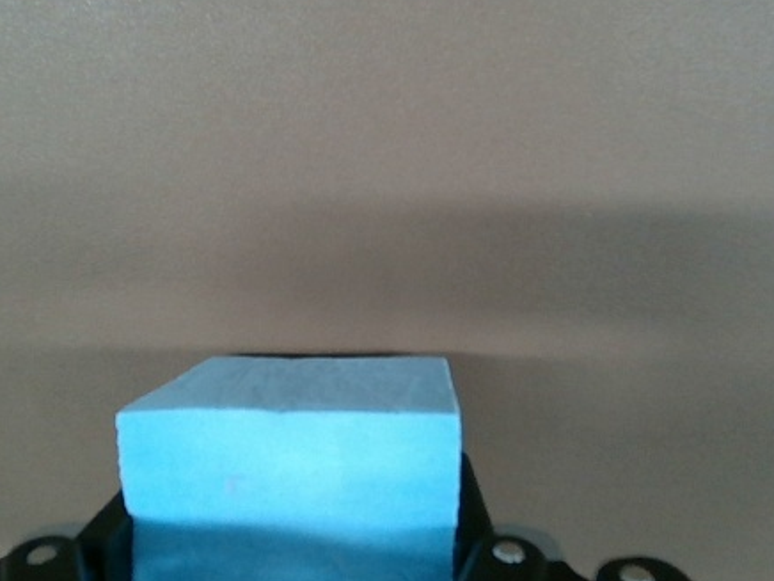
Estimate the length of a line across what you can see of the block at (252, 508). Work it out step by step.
Real span ≈ 6.0 cm
Endpoints: (128, 508), (457, 508)
Span in the image = 457 − 128 = 329 px
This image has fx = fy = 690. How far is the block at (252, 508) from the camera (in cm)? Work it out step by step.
Depth = focal length × real span / span in the image = 690 × 6.0 / 329 = 12.6 cm
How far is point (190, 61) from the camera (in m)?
0.170
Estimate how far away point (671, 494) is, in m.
0.190
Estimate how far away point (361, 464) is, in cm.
12.0
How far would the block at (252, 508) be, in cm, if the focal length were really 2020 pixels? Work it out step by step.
Depth = focal length × real span / span in the image = 2020 × 6.0 / 329 = 36.8 cm
